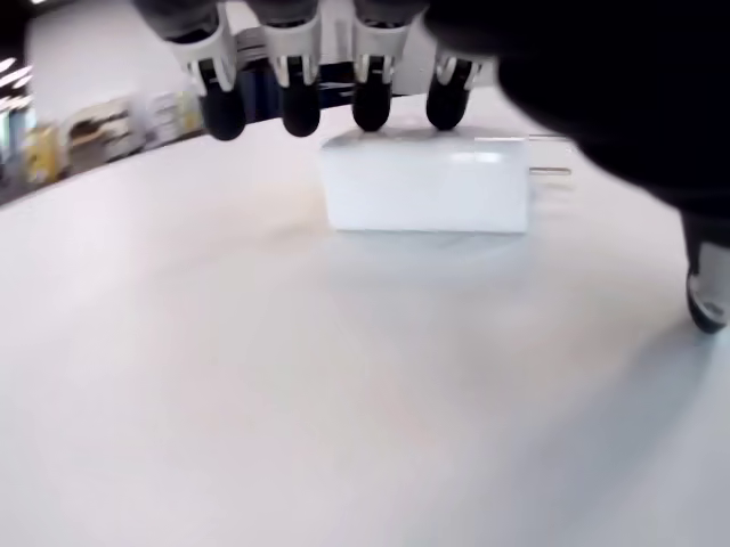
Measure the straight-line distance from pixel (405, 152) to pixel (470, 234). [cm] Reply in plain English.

Between pixel (405, 152) and pixel (470, 234), the distance is 3.5cm.

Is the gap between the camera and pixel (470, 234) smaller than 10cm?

nope

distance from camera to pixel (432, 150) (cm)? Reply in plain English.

Looking through the camera, pixel (432, 150) is about 14.8cm away.

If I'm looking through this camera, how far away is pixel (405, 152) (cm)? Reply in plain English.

The distance between the lens and pixel (405, 152) is 15.0cm.

